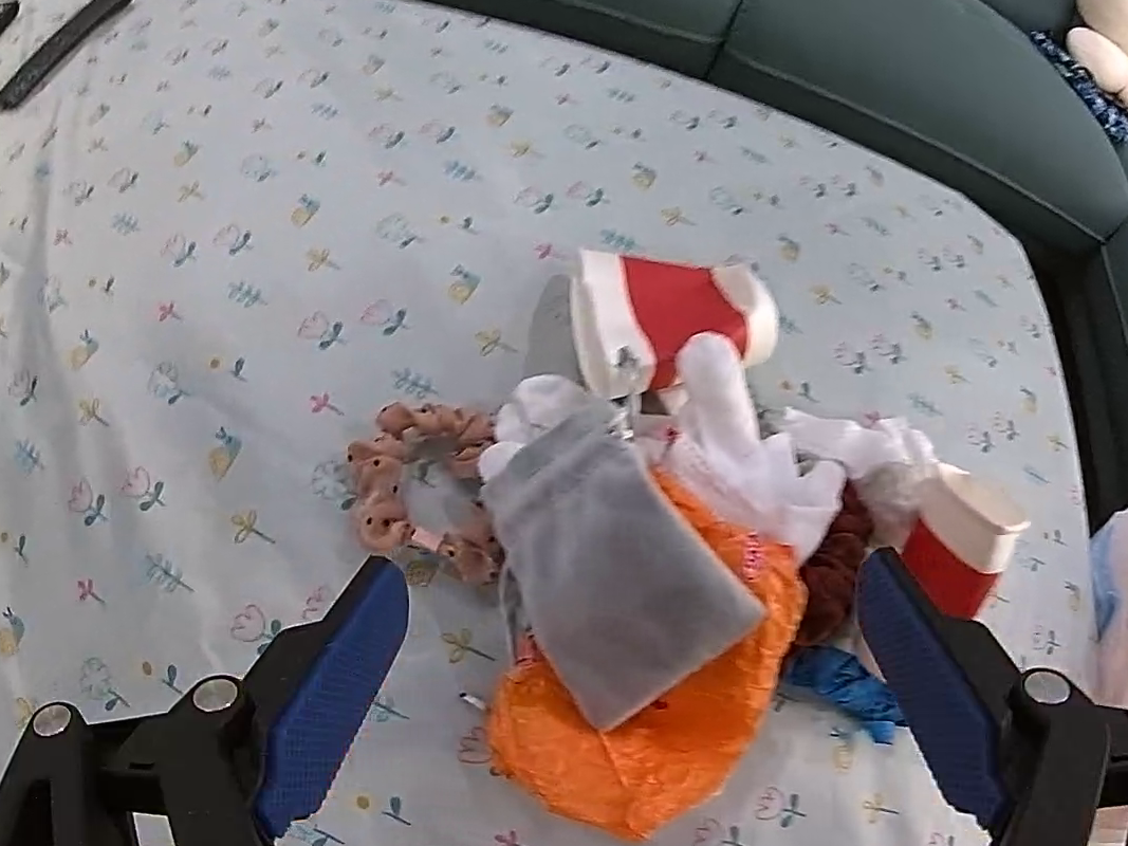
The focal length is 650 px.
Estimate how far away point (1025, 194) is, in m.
0.80
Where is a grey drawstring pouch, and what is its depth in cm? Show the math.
Location: (610, 580)
Endpoints: (515, 455), (683, 678)
Size in the image = √((683 - 515)² + (678 - 455)²) = 279 px
True size ≈ 9.2 cm
Depth = focal length × true size / size in the image = 650 × 9.2 / 279 = 21.4 cm
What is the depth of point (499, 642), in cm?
22.8
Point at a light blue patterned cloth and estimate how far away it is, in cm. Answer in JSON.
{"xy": [87, 346], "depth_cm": 22.9}
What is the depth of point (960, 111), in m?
0.74
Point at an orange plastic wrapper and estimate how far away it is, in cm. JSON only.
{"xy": [633, 775], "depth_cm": 19.1}
